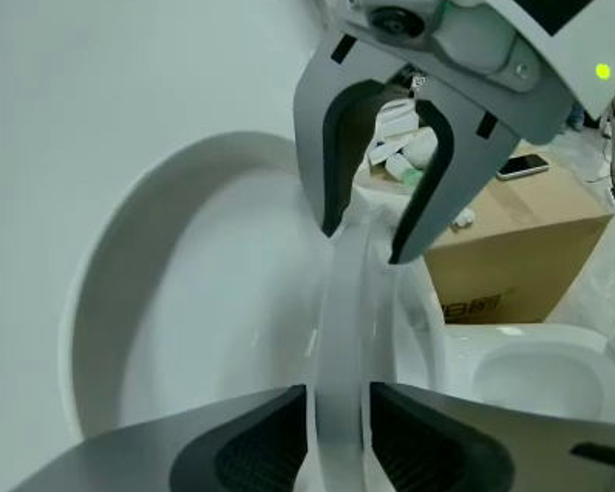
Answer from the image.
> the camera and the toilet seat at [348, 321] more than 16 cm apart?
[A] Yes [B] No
B
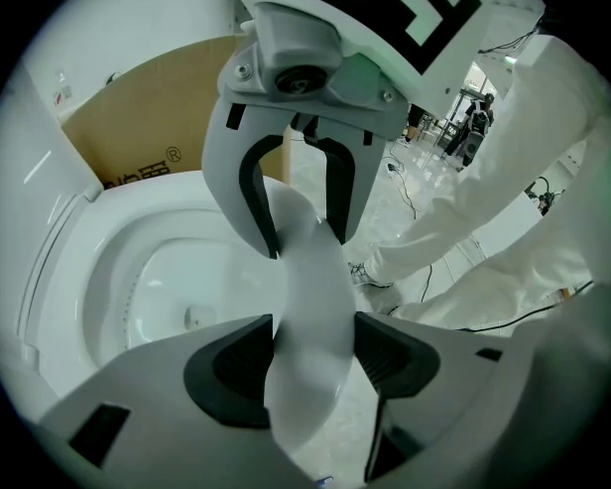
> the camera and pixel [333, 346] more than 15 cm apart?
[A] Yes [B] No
B
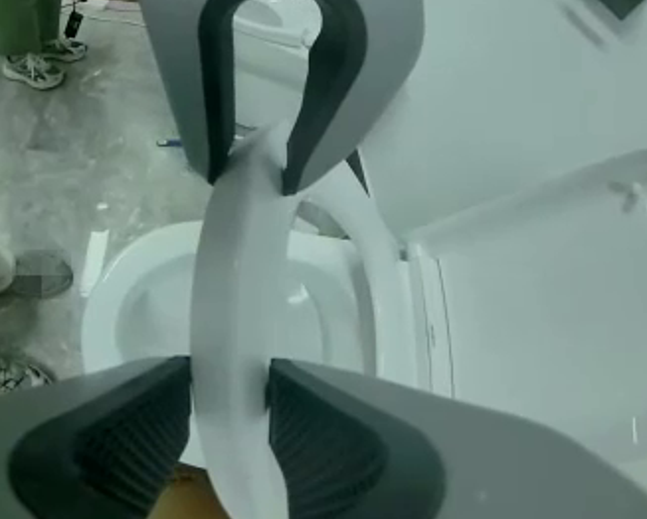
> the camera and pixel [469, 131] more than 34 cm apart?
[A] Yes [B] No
A
